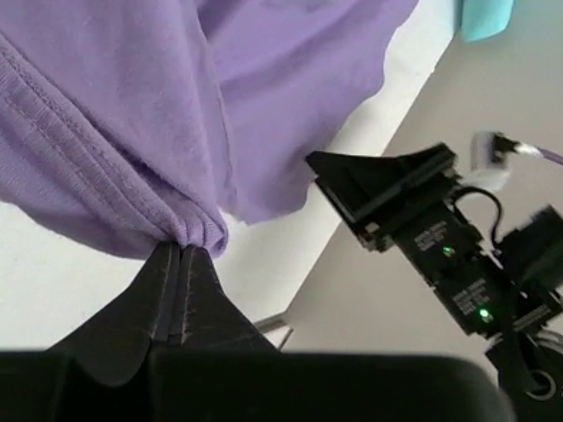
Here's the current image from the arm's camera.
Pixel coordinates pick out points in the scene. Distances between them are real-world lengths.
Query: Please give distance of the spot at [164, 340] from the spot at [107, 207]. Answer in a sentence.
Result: The vector from the spot at [164, 340] to the spot at [107, 207] has a length of 6.3 centimeters.
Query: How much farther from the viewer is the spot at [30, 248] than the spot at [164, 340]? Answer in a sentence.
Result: The range offset of the spot at [30, 248] beyond the spot at [164, 340] is 24.4 centimeters.
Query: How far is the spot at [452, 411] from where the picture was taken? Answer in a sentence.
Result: From where the picture was taken, the spot at [452, 411] is about 3.4 centimeters away.
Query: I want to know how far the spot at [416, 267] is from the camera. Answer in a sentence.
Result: The range from the camera to the spot at [416, 267] is 49.1 centimeters.
